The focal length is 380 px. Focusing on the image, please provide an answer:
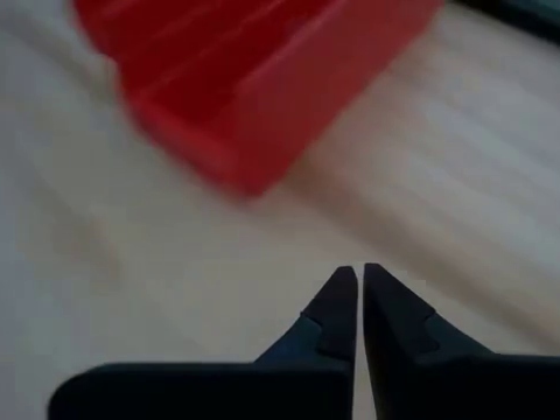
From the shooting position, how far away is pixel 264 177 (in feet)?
0.836

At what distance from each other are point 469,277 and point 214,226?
164mm

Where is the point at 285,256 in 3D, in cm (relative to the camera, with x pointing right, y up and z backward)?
(0.4, -2.9, -24.0)

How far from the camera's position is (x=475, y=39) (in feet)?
1.080

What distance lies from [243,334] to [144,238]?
0.094 m

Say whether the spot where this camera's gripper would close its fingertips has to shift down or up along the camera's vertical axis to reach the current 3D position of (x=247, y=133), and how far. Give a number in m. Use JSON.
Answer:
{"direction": "up", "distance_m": 0.061}

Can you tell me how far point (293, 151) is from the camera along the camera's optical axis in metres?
0.264

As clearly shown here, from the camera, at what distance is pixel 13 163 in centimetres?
30.4

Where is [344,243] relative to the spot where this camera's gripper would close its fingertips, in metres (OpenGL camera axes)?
(0.020, -0.002, -0.132)

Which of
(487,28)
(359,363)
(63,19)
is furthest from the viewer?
(63,19)

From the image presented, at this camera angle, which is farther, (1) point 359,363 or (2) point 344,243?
(2) point 344,243

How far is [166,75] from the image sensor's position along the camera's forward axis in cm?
26.9

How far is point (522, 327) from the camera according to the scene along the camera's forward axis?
0.200 m

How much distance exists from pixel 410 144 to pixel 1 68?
1.204 ft

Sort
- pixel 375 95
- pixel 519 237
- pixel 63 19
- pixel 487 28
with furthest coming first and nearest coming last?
1. pixel 63 19
2. pixel 487 28
3. pixel 375 95
4. pixel 519 237

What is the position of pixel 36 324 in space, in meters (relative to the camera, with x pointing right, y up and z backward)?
(-0.142, -0.067, -0.235)

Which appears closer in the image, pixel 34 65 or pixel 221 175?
pixel 221 175

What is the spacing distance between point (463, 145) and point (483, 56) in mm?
108

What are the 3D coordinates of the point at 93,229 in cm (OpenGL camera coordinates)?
(-12.3, -1.3, -26.6)

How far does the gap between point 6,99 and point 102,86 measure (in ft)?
0.262

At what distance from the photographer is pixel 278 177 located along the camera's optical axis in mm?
268

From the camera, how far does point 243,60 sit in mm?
304

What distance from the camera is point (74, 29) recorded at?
1.277ft

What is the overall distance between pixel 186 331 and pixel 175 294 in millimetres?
24

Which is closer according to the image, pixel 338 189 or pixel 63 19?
pixel 338 189

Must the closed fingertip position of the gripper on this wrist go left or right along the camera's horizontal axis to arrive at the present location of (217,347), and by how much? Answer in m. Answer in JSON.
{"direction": "left", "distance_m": 0.056}

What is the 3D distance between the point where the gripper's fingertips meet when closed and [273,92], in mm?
130
